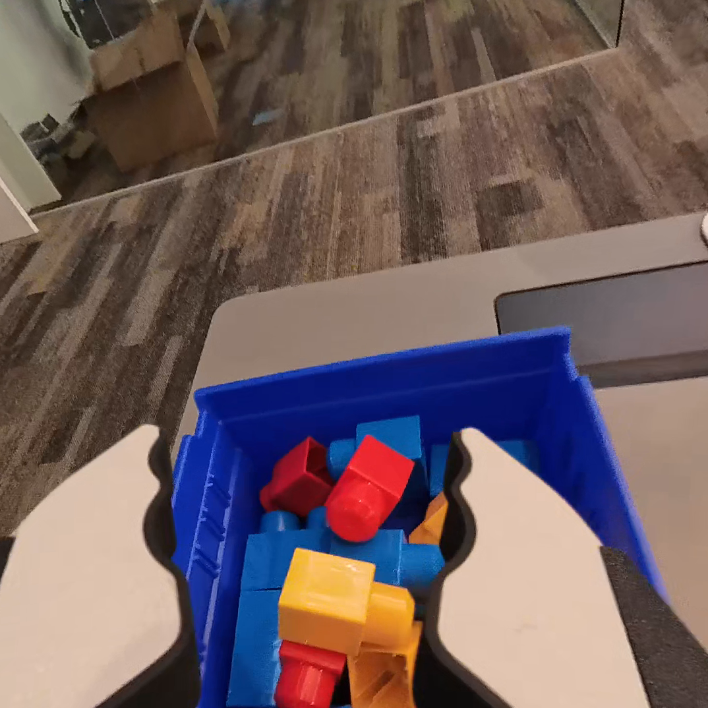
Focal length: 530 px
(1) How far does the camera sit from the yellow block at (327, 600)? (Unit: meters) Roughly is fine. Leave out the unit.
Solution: 0.2
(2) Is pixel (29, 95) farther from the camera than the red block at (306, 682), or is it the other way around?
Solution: pixel (29, 95)
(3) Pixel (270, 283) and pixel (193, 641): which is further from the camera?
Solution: pixel (270, 283)
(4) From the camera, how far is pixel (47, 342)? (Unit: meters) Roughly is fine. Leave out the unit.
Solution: 2.0
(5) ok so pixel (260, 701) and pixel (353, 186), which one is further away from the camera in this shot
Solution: pixel (353, 186)
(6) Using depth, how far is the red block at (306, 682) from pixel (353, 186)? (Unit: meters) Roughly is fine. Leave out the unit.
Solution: 2.2
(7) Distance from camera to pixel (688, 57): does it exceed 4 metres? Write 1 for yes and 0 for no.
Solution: 0
